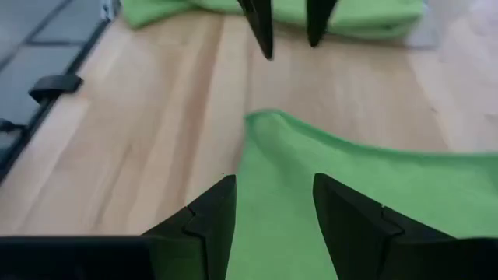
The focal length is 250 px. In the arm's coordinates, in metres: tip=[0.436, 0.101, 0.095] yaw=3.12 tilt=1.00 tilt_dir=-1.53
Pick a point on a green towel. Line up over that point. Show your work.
Green towel: pixel (438, 187)
Where the gripper would land: (276, 245)
Gap right in the picture ≈ 0.138 m
Gap up in the picture ≈ 0.045 m
Picture right, in the arm's axes = (cos(yaw), sin(yaw)) = (cos(3.12), sin(3.12)) = (-1.000, 0.022)
Picture up, in the arm's axes = (-sin(yaw), cos(yaw)) = (-0.022, -1.000)
Move = gap right · picture right + gap up · picture up = 0.138 · (-1.000, 0.022) + 0.045 · (-0.022, -1.000) = (-0.139, -0.042) m
New position = tip + move = (0.436, 0.101) + (-0.139, -0.042) = (0.297, 0.059) m
Length of the move = √((-0.139)² + (-0.042)²) = 0.145 m
Lined up before the move (within 0.02 m)? 0.145 ≥ 0.02, so no
